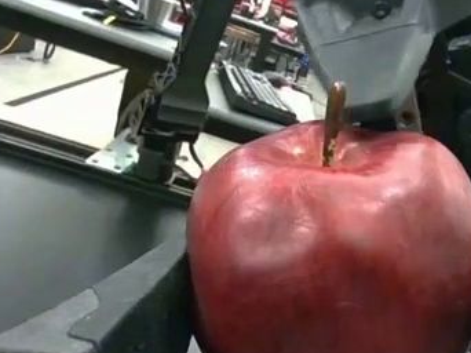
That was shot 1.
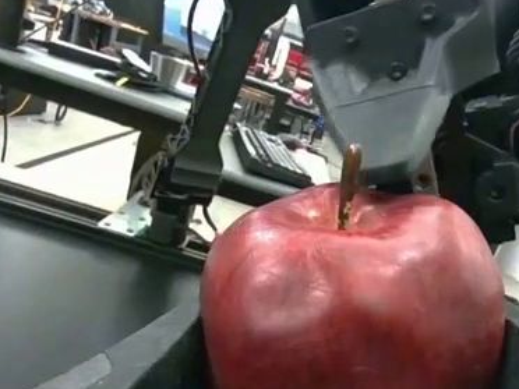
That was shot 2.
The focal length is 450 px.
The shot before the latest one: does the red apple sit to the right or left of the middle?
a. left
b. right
b
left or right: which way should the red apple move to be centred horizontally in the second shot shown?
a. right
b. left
b
